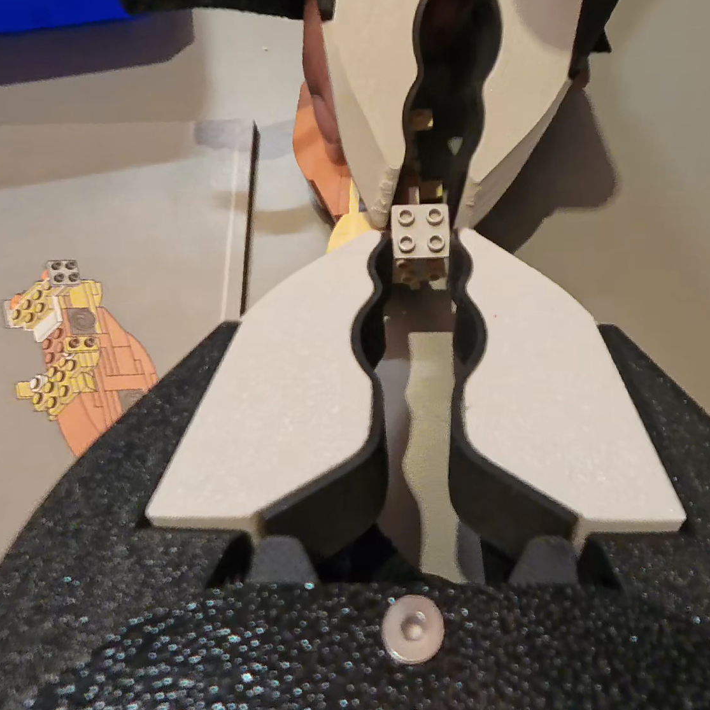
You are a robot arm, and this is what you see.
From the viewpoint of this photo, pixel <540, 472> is 0.068 metres away.
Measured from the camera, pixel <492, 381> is 0.081 metres away.
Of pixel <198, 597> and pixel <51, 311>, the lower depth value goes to pixel <198, 597>.
